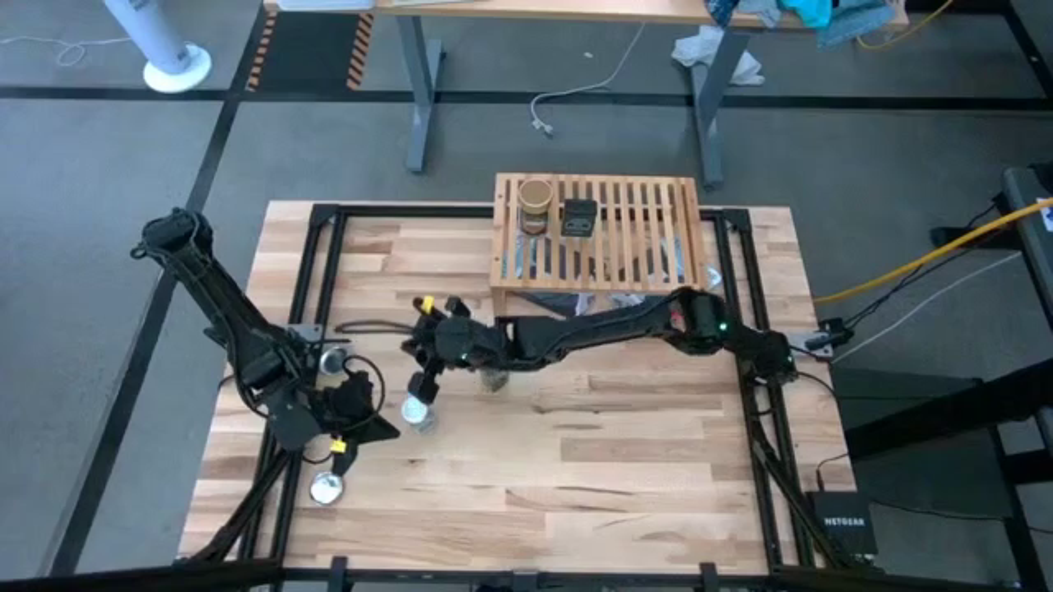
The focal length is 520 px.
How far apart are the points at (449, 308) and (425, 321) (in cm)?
8.3
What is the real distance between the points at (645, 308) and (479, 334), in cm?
23.3
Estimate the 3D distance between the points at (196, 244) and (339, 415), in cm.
33.0
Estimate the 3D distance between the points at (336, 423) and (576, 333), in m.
0.397
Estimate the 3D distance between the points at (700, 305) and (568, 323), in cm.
19.0
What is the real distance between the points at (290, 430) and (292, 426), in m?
0.005
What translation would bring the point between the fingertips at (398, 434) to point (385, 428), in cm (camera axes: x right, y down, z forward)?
-1.7, -1.6, -2.1
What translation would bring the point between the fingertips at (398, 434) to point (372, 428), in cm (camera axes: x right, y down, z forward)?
-3.1, -2.2, -4.5
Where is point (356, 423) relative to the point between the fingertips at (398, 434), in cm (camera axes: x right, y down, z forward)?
-5.1, -3.5, -6.5
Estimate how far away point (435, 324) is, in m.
0.799
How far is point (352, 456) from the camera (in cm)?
76.5
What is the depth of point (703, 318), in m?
0.743
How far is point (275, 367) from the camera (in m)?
0.764
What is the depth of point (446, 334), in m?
0.740
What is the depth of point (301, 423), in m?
0.719
